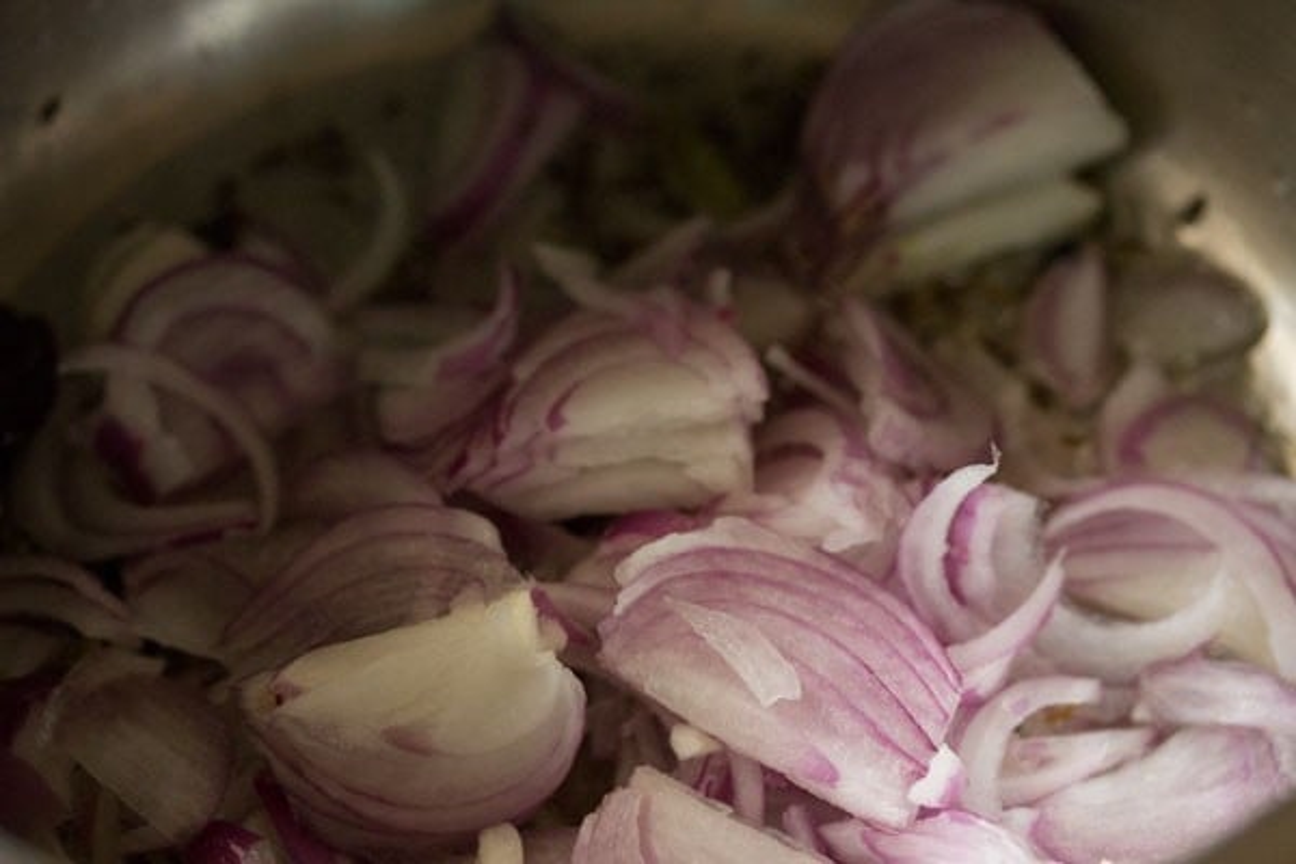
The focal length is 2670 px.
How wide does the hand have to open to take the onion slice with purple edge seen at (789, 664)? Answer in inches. approximately 0.9 in
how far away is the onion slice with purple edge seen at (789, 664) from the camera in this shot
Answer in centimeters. approximately 27.9 cm
